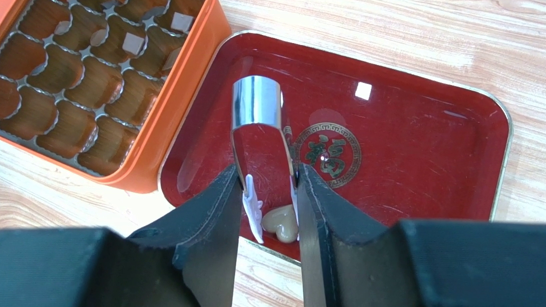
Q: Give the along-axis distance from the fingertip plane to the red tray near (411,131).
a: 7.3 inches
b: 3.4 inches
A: b
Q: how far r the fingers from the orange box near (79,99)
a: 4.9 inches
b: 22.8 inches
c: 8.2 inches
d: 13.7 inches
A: c
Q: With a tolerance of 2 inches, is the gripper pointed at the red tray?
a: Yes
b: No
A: b
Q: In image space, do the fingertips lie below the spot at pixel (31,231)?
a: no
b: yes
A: a
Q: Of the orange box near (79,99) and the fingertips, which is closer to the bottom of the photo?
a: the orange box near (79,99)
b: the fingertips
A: b
